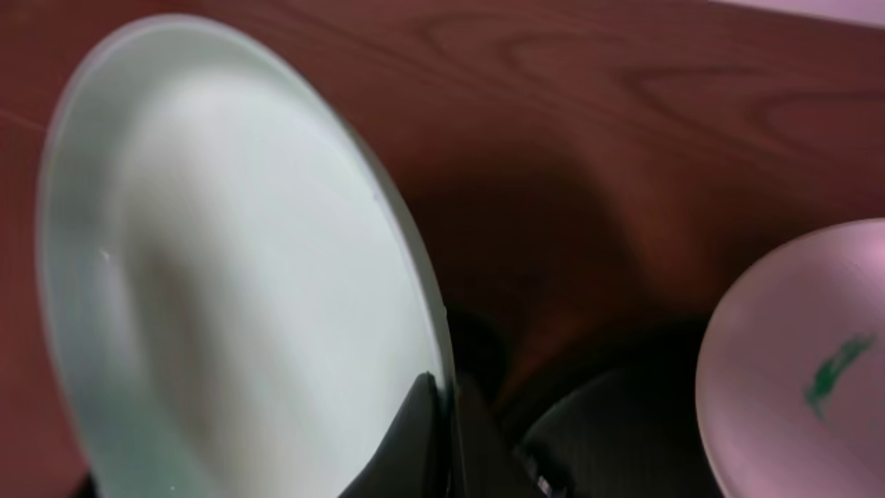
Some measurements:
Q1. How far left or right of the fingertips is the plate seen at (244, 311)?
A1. 6.7 centimeters to the left

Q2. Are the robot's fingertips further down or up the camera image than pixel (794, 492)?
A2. up

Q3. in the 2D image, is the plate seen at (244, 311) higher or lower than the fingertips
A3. higher

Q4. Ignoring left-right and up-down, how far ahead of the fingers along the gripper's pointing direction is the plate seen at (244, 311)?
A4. 5.9 centimeters

